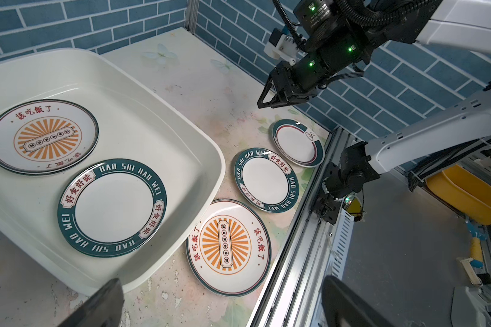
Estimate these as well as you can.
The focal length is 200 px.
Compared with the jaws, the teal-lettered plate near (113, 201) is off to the left.
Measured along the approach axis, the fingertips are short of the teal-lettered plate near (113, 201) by 25.8 centimeters.
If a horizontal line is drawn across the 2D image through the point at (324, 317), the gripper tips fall above it.
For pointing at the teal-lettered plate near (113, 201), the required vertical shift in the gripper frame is down.
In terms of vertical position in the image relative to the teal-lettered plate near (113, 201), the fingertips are further down.
